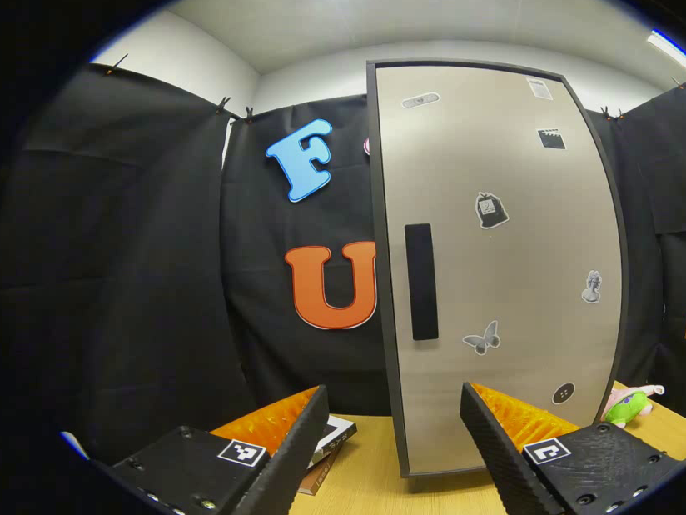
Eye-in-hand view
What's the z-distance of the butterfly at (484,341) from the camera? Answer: About 0.274 m.
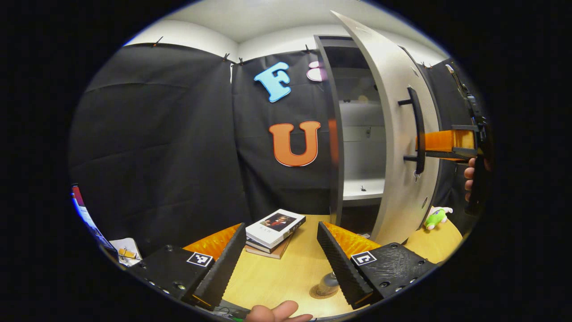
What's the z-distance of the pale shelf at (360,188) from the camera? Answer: About 0.402 m.
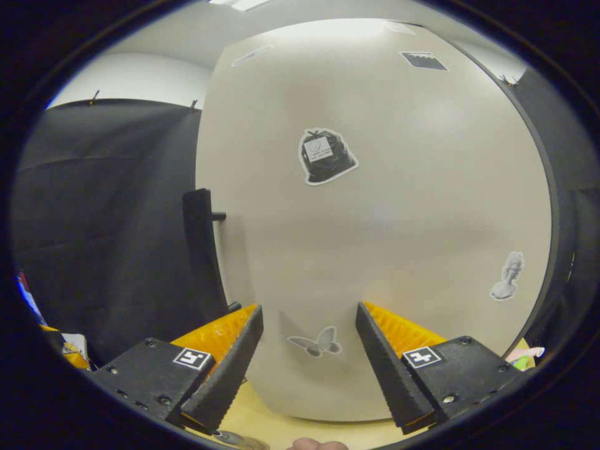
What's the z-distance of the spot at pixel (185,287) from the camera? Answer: About 0.502 m.
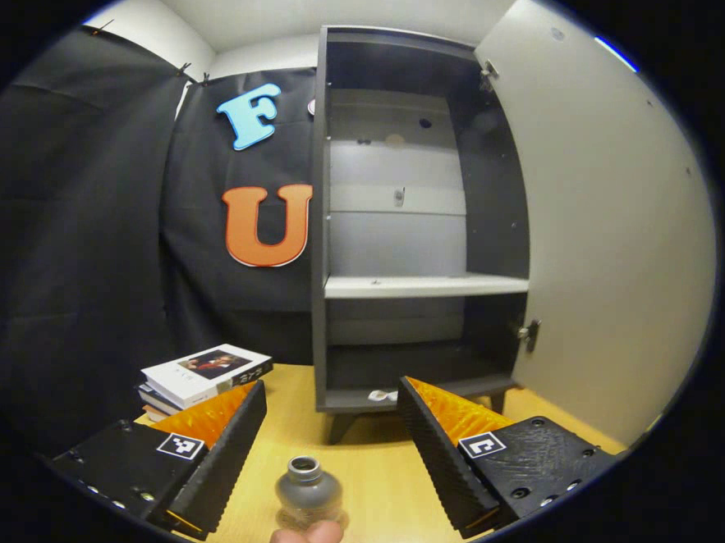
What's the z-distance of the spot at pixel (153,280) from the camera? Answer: About 0.651 m.
